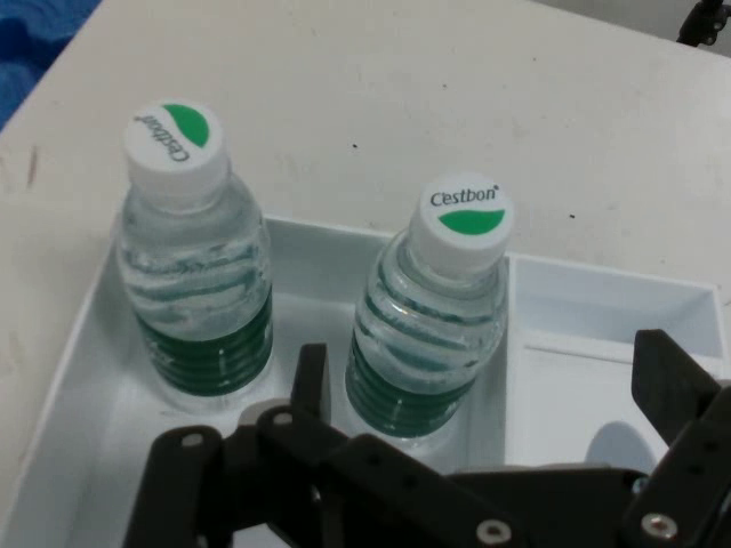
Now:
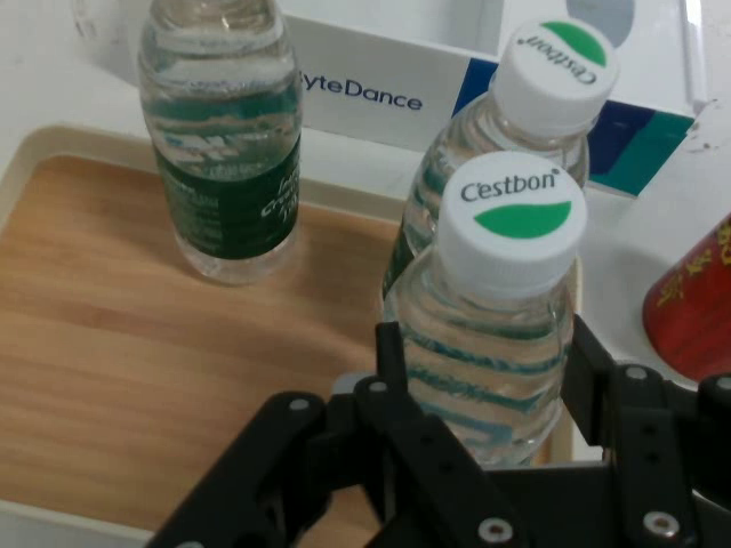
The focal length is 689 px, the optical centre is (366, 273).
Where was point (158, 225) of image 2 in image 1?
out of view
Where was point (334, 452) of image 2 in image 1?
moved
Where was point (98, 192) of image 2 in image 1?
out of view
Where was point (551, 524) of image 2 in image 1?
on the gripper
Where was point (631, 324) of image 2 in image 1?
out of view
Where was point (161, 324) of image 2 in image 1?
out of view
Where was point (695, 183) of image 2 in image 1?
out of view
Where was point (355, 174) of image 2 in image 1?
out of view
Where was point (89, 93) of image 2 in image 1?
out of view
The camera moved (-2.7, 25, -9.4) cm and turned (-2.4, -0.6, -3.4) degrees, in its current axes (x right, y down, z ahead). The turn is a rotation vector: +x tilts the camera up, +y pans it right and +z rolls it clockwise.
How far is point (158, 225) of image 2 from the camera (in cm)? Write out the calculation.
In image 1: out of view, so can't triangulate
Depth by eye ≈ 34.9 cm
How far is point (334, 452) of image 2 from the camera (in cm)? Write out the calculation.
In image 1: it moved, so can't triangulate
Depth by eye ≈ 13.7 cm
